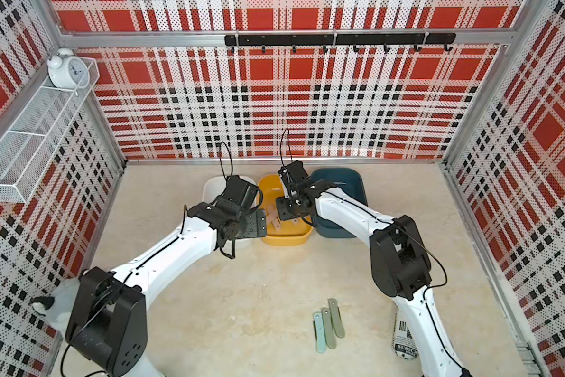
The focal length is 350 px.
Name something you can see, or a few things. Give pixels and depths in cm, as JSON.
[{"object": "white alarm clock", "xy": [66, 70], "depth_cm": 81.0}, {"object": "black hook rail", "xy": [324, 40], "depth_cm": 90.6}, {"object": "white wire mesh shelf", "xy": [16, 160], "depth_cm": 71.8}]
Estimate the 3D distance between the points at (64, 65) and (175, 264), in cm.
59.6
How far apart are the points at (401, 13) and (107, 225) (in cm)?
102.7
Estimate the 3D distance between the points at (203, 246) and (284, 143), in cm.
73.9
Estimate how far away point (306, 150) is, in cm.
128.4
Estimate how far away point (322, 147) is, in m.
1.273
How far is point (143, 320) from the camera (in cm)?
46.6
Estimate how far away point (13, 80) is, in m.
0.772
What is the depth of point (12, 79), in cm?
76.9
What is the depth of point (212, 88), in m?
1.069
